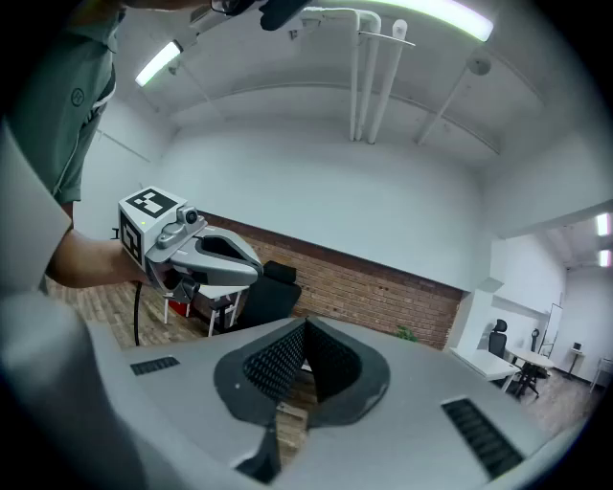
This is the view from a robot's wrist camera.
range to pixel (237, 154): 166 cm
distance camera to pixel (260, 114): 172 cm
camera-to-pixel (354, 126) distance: 133 cm
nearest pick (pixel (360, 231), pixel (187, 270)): pixel (187, 270)
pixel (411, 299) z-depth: 131 cm
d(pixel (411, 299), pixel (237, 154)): 276 cm
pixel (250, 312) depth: 123 cm
